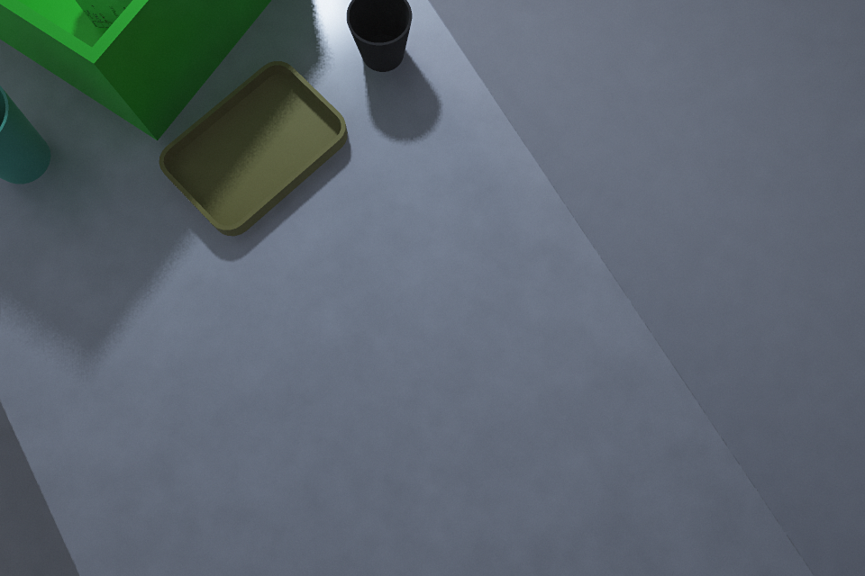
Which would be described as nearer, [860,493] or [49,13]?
[49,13]

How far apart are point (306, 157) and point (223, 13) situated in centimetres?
18.6

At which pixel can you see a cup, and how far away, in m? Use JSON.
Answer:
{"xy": [380, 29], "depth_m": 0.880}

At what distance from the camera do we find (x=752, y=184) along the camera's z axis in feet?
6.111

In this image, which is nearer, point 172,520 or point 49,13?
point 172,520

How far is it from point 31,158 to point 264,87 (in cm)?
26.9

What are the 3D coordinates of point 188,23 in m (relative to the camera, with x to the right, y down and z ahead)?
(-0.262, -0.284, 0.784)

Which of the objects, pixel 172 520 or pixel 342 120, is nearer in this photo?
pixel 172 520

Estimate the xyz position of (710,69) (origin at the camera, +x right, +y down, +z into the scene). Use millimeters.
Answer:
(739, -581, 1938)

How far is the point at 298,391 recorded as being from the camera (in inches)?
31.10

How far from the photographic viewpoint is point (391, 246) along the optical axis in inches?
32.66

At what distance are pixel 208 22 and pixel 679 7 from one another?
155.9 centimetres

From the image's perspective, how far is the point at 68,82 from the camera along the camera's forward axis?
2.836ft

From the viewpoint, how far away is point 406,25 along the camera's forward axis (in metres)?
0.836

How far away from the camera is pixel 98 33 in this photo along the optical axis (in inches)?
34.85

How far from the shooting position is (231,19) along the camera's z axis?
0.849 m

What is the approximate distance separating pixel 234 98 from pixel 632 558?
67.3 centimetres

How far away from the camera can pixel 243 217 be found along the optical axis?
2.731ft
